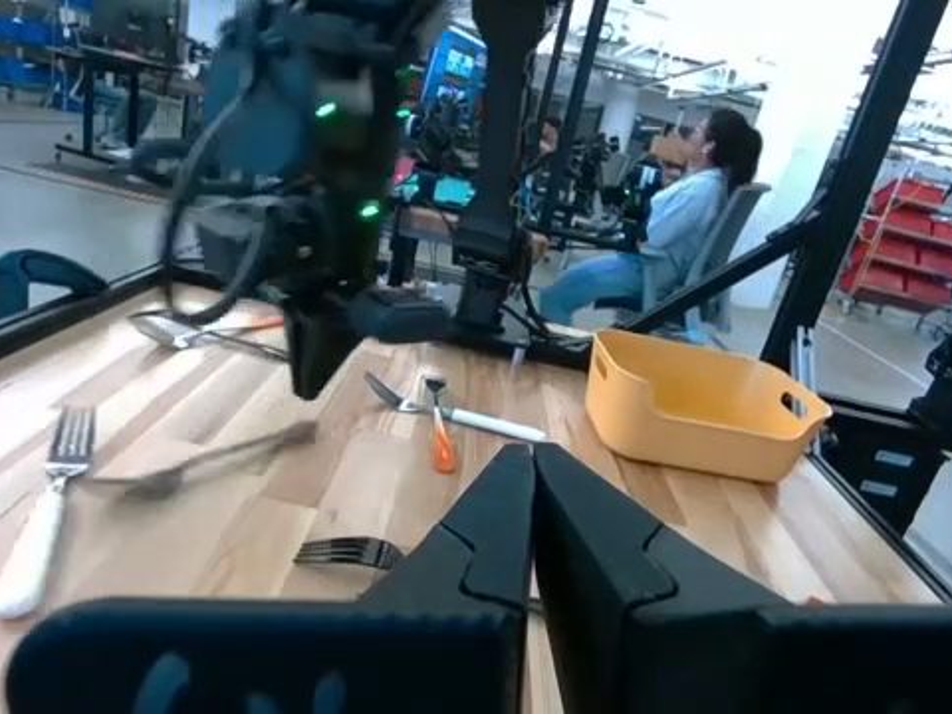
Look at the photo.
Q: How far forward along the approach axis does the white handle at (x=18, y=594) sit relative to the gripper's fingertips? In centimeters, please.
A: I'd say 13.9 centimeters.
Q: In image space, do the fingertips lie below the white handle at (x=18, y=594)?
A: No.
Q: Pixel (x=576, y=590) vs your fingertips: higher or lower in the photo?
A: Pixel (x=576, y=590) is lower in the photo.
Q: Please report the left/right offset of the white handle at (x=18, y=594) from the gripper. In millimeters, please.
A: 220 millimeters to the left, more or less.
